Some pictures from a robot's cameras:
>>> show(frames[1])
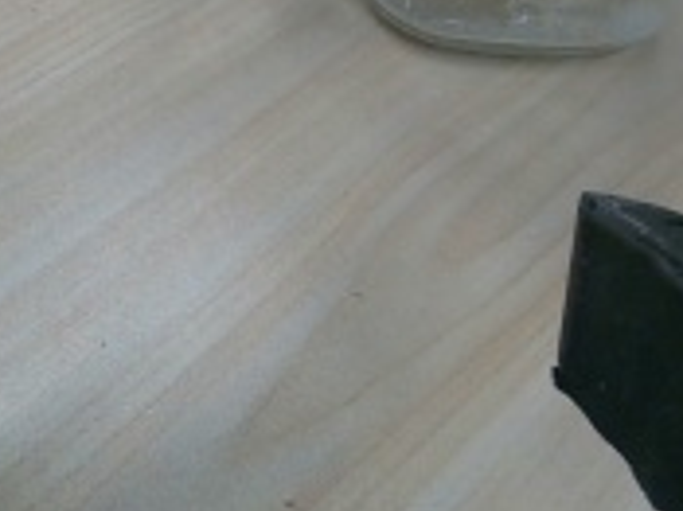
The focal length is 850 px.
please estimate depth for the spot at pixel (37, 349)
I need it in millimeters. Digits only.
126
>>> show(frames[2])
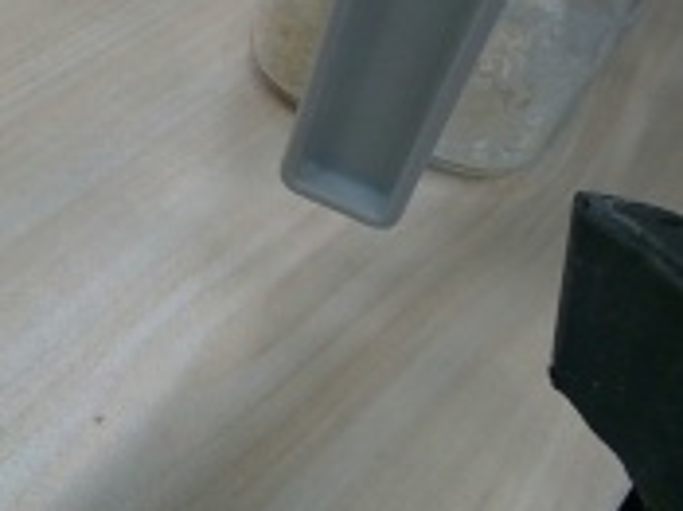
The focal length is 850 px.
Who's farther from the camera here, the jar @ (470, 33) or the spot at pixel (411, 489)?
spot at pixel (411, 489)
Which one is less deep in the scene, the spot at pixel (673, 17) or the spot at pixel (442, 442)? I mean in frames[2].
spot at pixel (442, 442)
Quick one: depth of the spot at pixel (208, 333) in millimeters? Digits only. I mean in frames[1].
135
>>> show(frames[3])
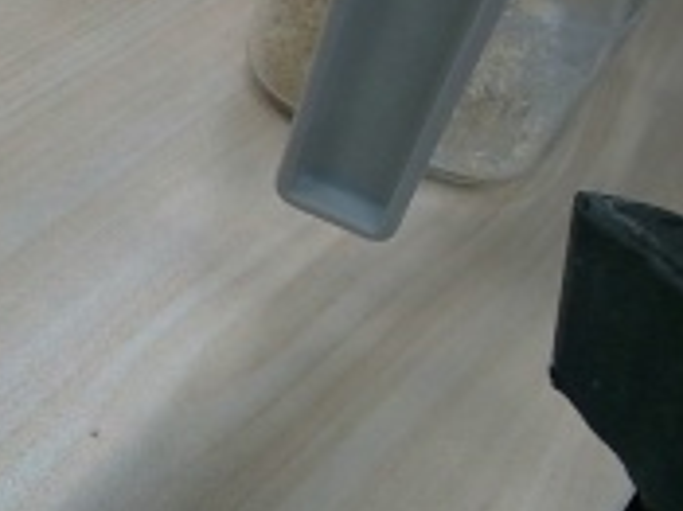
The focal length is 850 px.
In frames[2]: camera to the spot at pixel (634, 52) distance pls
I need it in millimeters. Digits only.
232
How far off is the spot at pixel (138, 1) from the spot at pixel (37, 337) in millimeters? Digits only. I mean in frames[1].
76
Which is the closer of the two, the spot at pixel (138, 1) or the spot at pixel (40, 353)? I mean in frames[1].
spot at pixel (40, 353)
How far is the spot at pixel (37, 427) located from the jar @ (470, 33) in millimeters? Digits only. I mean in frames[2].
92
